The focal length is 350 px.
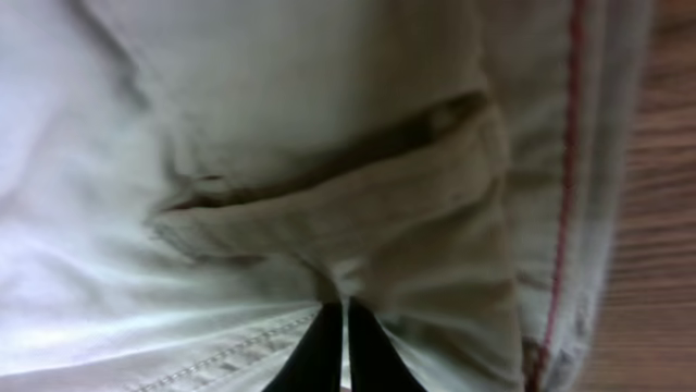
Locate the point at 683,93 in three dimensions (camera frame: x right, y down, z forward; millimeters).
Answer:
(57, -17, 58)

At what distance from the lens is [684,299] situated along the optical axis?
0.09 meters

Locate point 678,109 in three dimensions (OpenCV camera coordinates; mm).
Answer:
(58, -15, 60)

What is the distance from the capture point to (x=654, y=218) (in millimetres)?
76

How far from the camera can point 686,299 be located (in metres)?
0.09

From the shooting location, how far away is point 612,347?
10.7cm

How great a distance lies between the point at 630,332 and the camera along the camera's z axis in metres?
0.10

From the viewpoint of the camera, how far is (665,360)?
0.351 feet

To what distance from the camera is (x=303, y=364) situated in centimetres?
6.1

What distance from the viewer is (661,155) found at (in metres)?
0.07

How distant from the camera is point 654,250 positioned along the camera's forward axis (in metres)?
0.08
